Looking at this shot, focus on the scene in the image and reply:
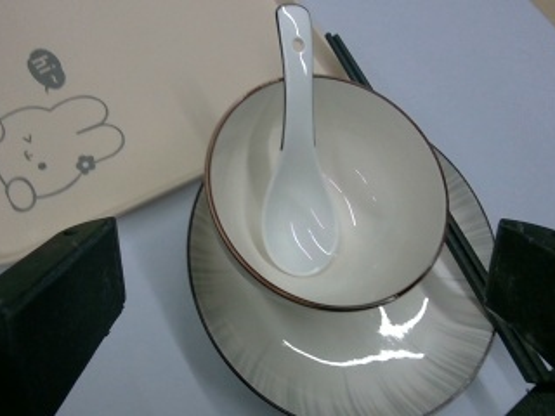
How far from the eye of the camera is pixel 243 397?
0.660 feet

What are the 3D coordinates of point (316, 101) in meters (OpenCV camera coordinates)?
(0.021, -0.057, 0.201)

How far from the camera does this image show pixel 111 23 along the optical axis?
0.26 metres

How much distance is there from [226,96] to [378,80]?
0.12 m

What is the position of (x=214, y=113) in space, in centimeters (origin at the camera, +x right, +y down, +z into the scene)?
(-4.3, -6.4, 25.2)

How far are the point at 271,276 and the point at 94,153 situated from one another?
13.2cm

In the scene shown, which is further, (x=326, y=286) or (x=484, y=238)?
(x=484, y=238)

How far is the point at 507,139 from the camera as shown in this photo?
301 mm

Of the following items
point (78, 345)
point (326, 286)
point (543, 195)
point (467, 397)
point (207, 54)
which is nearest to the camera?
point (78, 345)

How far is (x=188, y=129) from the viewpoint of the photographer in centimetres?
24.5

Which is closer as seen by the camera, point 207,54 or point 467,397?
point 467,397

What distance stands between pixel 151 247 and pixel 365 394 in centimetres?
14.3

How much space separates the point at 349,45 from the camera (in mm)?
299

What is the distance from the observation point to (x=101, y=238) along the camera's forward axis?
8.0 centimetres

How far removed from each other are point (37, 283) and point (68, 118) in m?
0.20

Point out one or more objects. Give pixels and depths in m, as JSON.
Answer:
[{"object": "plate", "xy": [339, 356], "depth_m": 0.208}, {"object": "spoon", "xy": [295, 200], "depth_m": 0.206}, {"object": "bowl", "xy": [356, 189], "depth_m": 0.228}]

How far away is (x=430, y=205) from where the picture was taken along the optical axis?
0.606 ft

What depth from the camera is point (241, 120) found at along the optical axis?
0.19 meters
